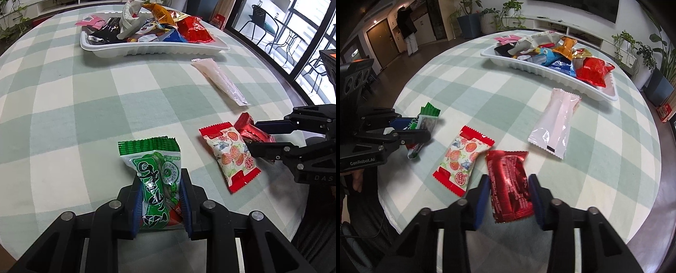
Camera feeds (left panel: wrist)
Seen from the camera, which is farther off, the green packet at (x=156, y=174) or point (x=173, y=116)?

point (x=173, y=116)

Seen from the camera, which is farther off, point (x=32, y=111) or point (x=273, y=60)?

point (x=273, y=60)

Seen from the camera, which is farther off, point (x=198, y=67) or point (x=120, y=140)?

point (x=198, y=67)

Seen from the camera, which is farther off, point (x=215, y=182) or point (x=173, y=60)?

point (x=173, y=60)

What distance is there between point (x=173, y=116) and the green packet at (x=156, y=174) in cm?

8.2 centimetres

